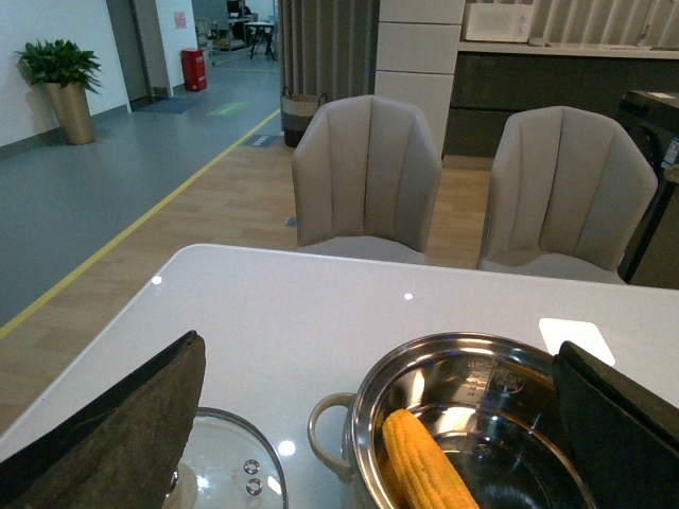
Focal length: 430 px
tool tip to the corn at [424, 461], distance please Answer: About 27.3 centimeters straight-line.
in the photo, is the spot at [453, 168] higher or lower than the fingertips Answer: The spot at [453, 168] is higher in the photo.
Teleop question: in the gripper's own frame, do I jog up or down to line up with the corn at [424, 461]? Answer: It's down.
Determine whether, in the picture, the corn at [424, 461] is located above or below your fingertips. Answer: In the picture, the corn at [424, 461] is below the fingertips.
